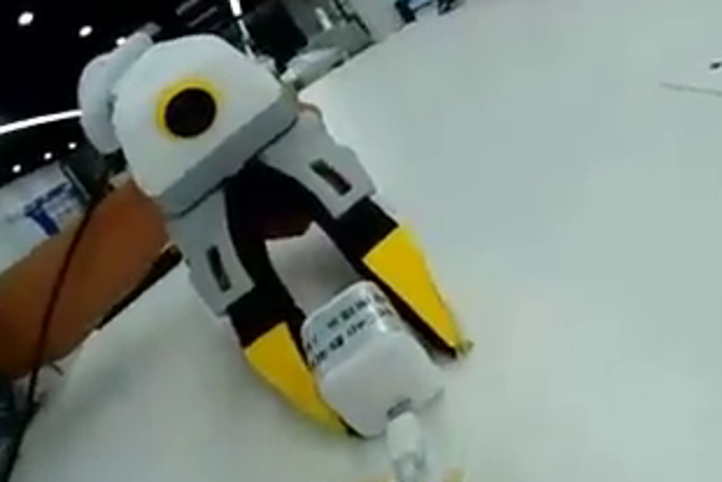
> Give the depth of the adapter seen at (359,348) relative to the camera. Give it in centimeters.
Maybe 15.4 cm.
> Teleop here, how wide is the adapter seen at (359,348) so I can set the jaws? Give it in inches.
I'd say 1.4 in.
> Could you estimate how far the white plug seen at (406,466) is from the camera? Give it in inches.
Estimated at 5.2 in.
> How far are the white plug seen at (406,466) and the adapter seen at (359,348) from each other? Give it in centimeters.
I get 4.1 cm.
